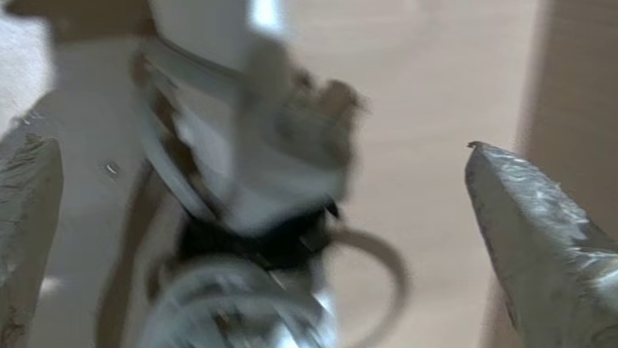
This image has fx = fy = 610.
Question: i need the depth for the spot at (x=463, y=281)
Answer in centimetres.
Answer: 49.1 cm

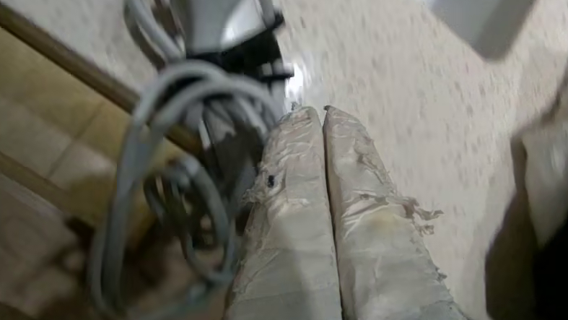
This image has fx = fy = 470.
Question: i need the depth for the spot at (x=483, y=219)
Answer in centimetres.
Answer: 25.0 cm

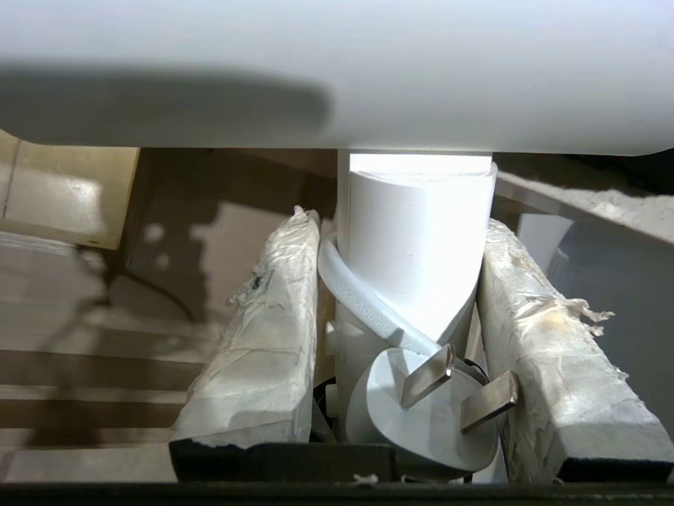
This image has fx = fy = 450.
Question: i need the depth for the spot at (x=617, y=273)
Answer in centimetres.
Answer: 97.7 cm

